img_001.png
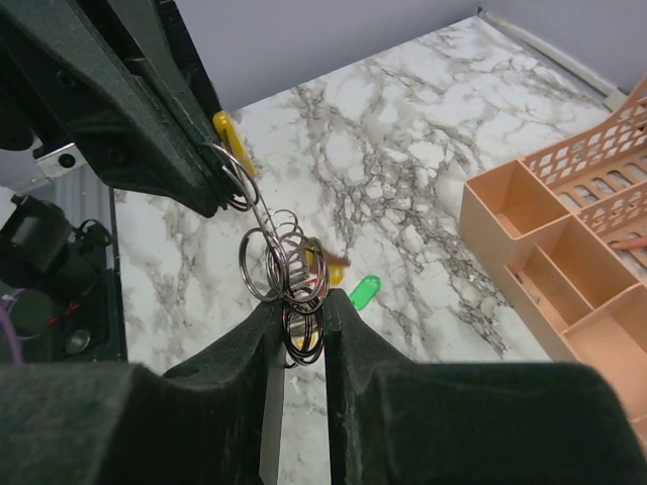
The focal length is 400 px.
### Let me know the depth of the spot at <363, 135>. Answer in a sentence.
Measured from the camera, the spot at <363, 135> is 59.8 cm away.

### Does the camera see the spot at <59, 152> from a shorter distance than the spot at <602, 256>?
Yes

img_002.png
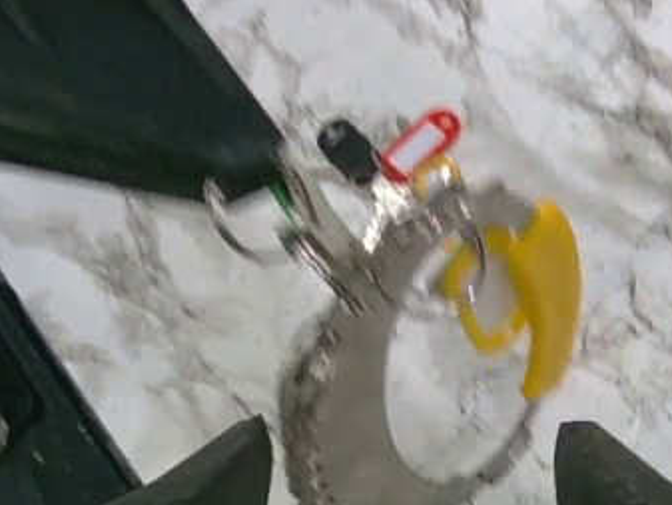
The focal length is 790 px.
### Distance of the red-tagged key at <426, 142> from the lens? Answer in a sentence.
Seen from the camera, the red-tagged key at <426, 142> lies at a depth of 40.7 cm.

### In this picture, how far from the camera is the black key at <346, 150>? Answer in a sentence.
Looking through the camera, the black key at <346, 150> is about 42.7 cm away.

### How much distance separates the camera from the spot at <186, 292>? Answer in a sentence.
Along the camera's viewing axis, the spot at <186, 292> is 44.2 cm out.

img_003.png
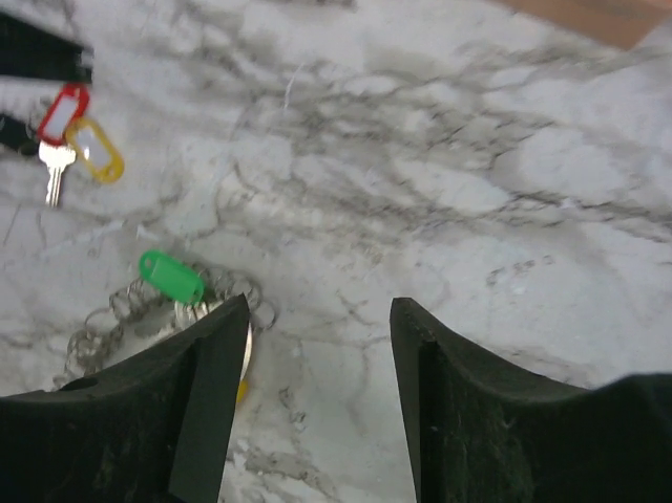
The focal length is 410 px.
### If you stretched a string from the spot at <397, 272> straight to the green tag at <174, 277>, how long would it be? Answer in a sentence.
The vector from the spot at <397, 272> to the green tag at <174, 277> has a length of 13.7 cm.

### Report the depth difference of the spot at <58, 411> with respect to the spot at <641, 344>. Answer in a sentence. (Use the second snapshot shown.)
The distance from the camera to the spot at <58, 411> exceeds that to the spot at <641, 344> by 11.6 cm.

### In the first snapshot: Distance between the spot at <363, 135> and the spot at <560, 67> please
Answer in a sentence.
From the spot at <363, 135> to the spot at <560, 67> it is 32.7 cm.

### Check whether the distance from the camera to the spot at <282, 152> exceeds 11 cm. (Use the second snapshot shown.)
Yes

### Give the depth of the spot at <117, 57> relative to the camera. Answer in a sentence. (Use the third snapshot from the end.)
Looking through the camera, the spot at <117, 57> is about 12.0 cm away.

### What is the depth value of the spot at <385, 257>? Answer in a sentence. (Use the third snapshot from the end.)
In camera coordinates, the spot at <385, 257> has a depth of 47.5 cm.

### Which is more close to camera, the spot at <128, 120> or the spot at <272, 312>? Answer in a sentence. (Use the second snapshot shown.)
Of the spot at <128, 120> and the spot at <272, 312>, the shallower in depth is the spot at <128, 120>.

